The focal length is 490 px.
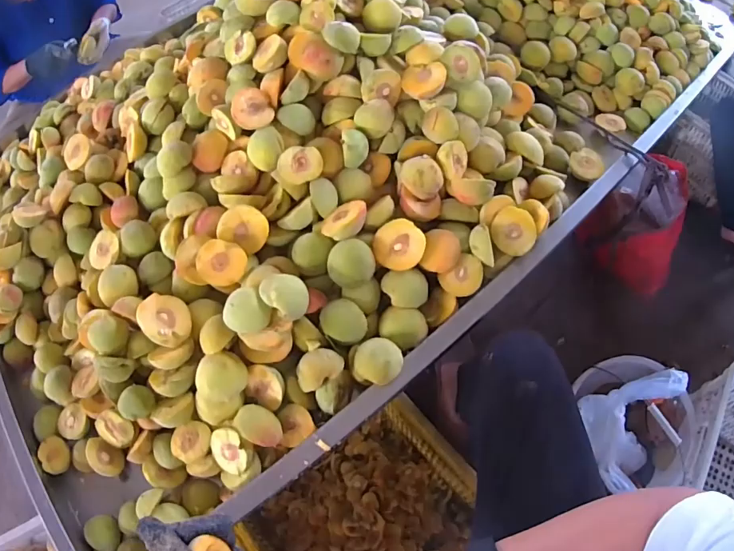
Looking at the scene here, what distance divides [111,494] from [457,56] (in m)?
0.774

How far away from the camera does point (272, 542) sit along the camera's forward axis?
2.548 ft

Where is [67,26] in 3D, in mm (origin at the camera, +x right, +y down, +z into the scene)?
(-786, -667, 999)

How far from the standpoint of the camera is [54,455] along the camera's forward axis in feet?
1.782

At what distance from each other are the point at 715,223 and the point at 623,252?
1.632 feet

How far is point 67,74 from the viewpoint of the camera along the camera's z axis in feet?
3.294

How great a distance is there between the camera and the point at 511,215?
0.628m

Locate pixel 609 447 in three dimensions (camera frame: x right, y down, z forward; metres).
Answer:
(0.356, 0.248, 0.625)

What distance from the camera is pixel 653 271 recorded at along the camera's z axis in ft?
3.239

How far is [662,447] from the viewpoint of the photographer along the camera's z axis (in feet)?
2.345

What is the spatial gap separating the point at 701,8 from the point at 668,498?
5.356 ft

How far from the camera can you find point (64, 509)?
0.522 meters

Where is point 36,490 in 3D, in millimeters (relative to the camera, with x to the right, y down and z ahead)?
(-435, 281, 494)

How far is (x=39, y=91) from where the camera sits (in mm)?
1064

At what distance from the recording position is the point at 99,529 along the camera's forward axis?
501 millimetres
